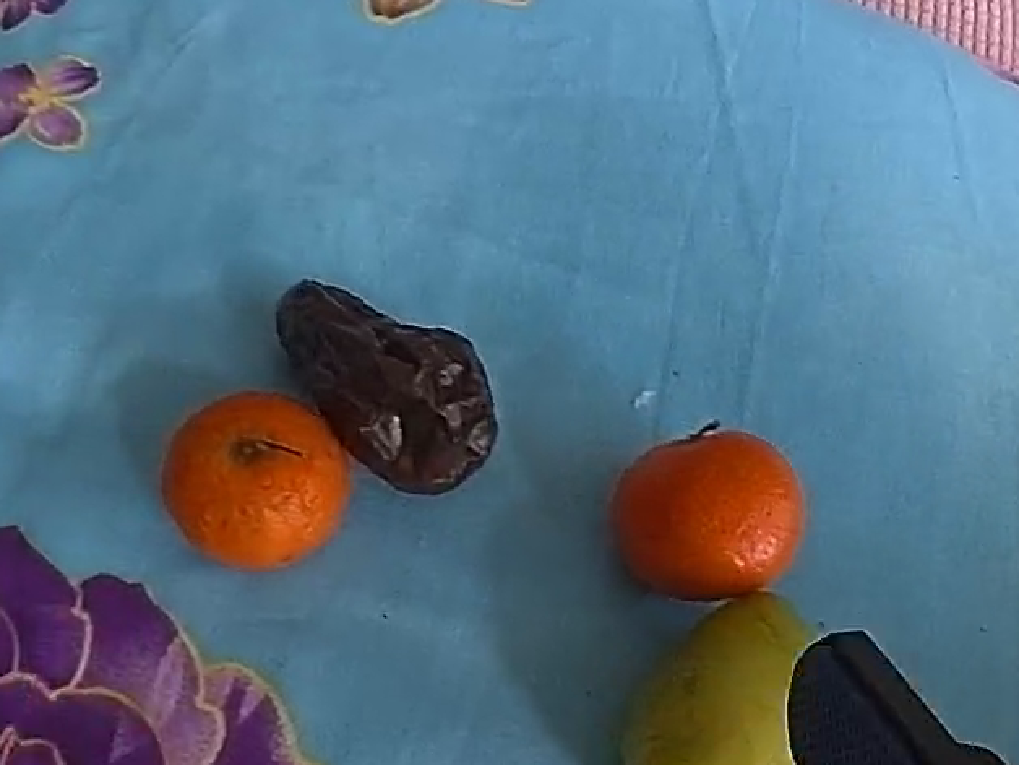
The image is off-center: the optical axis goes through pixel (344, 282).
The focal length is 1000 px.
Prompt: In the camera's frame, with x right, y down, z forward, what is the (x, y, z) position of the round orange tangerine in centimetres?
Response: [-2.1, 2.6, 18.8]

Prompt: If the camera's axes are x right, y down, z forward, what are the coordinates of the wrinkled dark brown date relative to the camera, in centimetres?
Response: [0.3, 0.9, 19.4]

